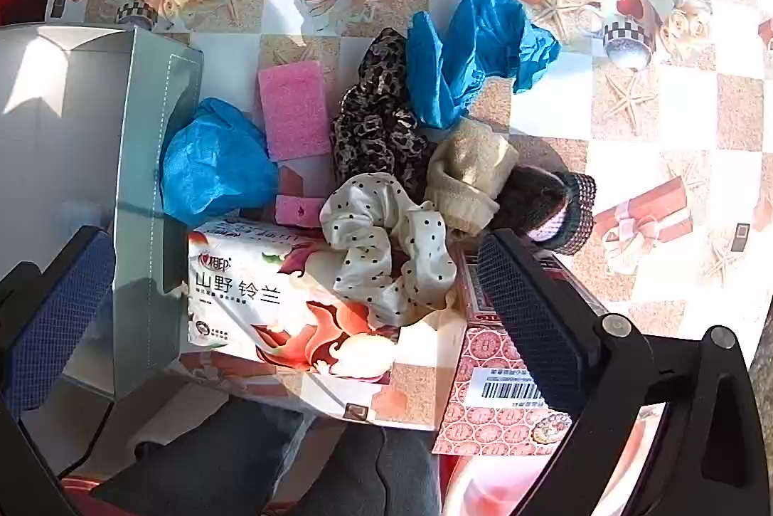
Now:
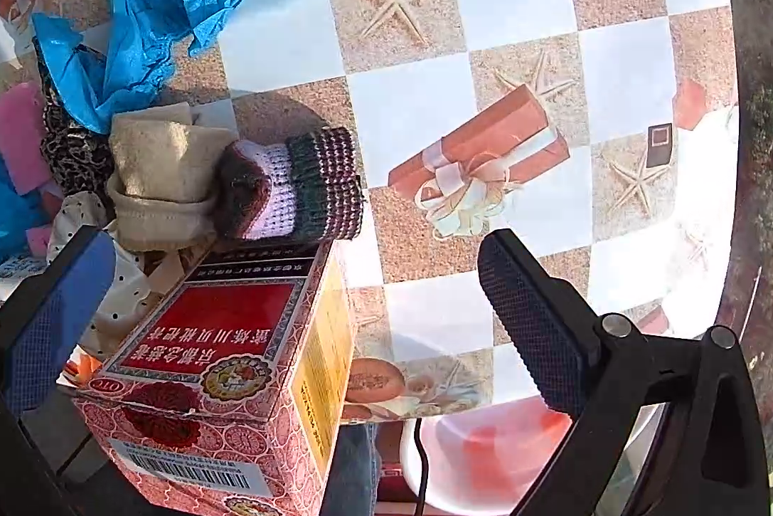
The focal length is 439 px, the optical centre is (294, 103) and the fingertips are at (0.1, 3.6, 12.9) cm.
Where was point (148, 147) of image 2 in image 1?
[487, 149]
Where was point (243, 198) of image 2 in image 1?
[549, 203]
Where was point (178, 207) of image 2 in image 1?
[489, 201]
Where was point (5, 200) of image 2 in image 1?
[254, 161]
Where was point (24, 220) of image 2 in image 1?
[265, 185]
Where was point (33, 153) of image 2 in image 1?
[312, 126]
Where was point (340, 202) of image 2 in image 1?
[584, 224]
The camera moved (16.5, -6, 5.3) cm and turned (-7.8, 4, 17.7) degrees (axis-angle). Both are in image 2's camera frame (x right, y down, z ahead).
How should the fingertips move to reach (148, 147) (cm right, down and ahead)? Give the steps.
In image 1: (487, 149)
Lens distortion: too large to triangulate
Estimated depth ≈ 19.8 cm
Right of the camera ≈ -6.8 cm
Down from the camera ≈ 2.1 cm
Offset = (right, down, depth) - fingertips = (-6.8, 2.1, 19.8) - (0.1, 3.6, 12.9) = (-6.9, -1.5, 6.9) cm
If I closed now, would that point be between the fingertips? no
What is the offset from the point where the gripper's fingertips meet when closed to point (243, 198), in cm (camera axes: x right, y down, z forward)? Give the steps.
In image 1: (549, 203)
Lens distortion: too large to triangulate
Estimated depth ≈ 18.7 cm
Right of the camera = (x - centre x) · depth / focal length = (243 - 294) · 18.7 / 439 = -2.2 cm
Down from the camera = (y - centre y) · depth / focal length = (198 - 103) · 18.7 / 439 = 4.0 cm
Offset = (right, down, depth) - fingertips = (-2.2, 4.0, 18.7) - (0.1, 3.6, 12.9) = (-2.3, 0.4, 5.8) cm
If I closed now, would that point be between the fingertips? no
